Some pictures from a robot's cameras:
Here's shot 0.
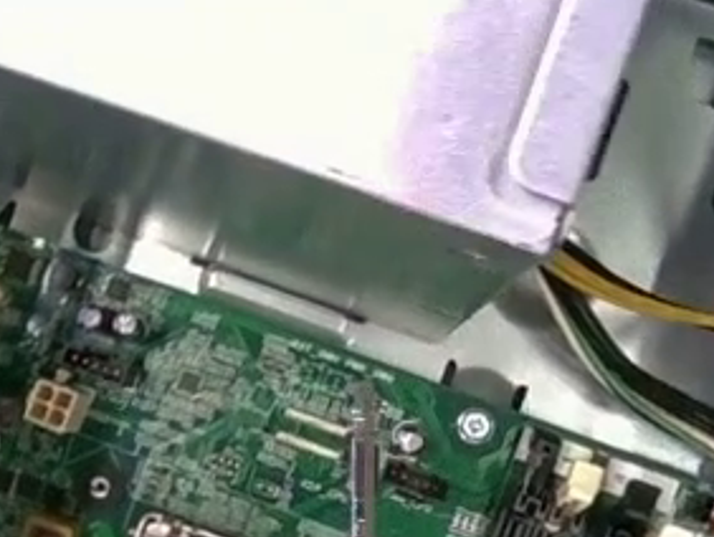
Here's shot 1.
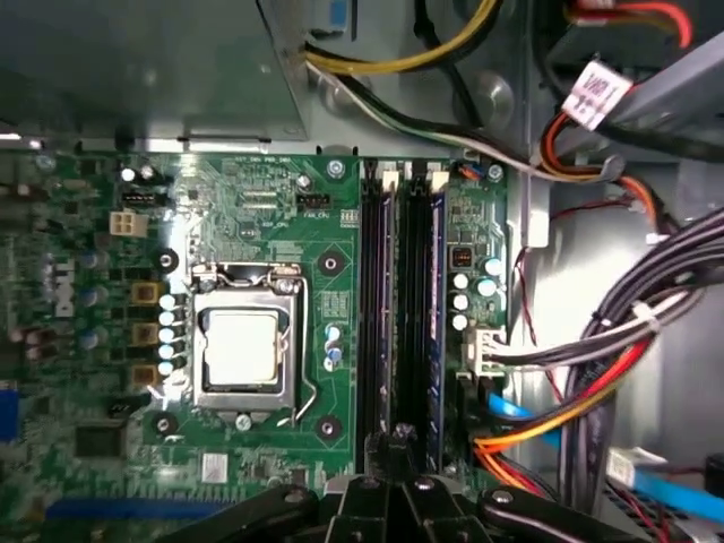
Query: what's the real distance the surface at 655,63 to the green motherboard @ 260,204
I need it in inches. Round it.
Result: 8 inches.
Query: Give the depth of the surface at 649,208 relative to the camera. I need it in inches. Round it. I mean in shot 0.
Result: 10 inches.
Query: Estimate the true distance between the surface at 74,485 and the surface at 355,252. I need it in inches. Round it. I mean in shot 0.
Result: 5 inches.
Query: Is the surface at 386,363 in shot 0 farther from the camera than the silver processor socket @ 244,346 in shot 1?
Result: Yes.
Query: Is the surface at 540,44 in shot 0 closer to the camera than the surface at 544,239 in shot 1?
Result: Yes.
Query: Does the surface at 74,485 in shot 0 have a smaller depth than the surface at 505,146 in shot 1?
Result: No.
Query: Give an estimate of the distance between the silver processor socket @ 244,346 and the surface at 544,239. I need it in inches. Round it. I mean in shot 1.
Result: 6 inches.
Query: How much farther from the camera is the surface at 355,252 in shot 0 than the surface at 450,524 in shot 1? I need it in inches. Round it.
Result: 2 inches.
